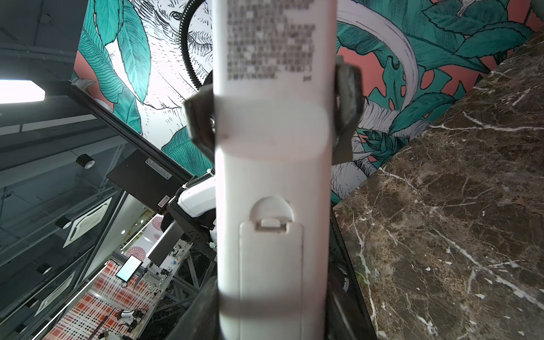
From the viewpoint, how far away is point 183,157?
711 millimetres

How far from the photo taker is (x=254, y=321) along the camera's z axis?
0.242ft

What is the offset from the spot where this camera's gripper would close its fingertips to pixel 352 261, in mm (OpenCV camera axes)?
(204, 144, 370)

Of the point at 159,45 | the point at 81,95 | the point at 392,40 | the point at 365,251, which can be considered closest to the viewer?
the point at 365,251

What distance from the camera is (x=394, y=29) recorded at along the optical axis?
502 mm

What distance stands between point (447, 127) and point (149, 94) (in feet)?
2.846

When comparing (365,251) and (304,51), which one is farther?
(365,251)

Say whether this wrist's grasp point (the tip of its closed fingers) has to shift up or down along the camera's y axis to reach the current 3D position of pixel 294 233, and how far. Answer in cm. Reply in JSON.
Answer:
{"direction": "up", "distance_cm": 3.0}

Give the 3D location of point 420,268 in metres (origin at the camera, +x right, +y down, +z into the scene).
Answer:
(0.269, 0.153, 0.340)

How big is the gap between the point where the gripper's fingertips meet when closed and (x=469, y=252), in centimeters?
38.1

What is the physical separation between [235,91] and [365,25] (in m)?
0.614

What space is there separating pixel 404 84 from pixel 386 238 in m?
0.418

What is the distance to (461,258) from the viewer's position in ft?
0.990

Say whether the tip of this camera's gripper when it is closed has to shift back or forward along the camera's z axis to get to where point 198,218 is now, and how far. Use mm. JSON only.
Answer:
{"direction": "forward", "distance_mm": 320}

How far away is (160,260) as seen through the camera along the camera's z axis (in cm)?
81.3

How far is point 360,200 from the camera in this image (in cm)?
57.1

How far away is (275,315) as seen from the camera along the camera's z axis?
0.074 metres

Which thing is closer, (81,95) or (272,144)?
(272,144)

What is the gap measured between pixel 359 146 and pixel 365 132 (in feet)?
0.148

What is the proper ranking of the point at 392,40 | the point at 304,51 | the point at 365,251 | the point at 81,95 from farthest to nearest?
the point at 81,95 → the point at 392,40 → the point at 365,251 → the point at 304,51

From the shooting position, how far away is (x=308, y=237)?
0.239 ft

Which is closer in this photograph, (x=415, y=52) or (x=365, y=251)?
(x=365, y=251)

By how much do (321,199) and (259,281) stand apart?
3.8cm

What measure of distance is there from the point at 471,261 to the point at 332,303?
1.191ft

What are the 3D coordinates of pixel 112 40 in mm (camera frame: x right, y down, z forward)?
(-471, -382, 571)

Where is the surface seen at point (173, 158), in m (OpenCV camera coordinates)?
(-0.362, -0.061, 0.716)

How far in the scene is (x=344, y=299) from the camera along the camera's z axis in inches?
2.86
